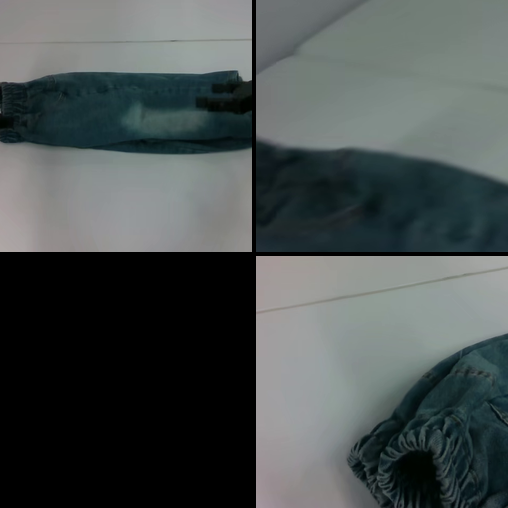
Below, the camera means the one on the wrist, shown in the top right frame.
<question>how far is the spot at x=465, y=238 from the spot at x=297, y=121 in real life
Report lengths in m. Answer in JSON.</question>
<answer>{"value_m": 0.334}</answer>
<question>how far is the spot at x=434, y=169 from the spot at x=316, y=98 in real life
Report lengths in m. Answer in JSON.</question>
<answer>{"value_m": 0.295}</answer>
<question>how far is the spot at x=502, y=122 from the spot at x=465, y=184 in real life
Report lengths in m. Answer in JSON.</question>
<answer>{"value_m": 0.094}</answer>
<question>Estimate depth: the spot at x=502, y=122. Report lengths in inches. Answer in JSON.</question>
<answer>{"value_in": 20.9}</answer>
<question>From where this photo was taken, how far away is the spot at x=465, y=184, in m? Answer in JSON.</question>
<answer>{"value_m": 0.458}</answer>
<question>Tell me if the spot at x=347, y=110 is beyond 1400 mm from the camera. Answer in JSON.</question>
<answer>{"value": false}</answer>
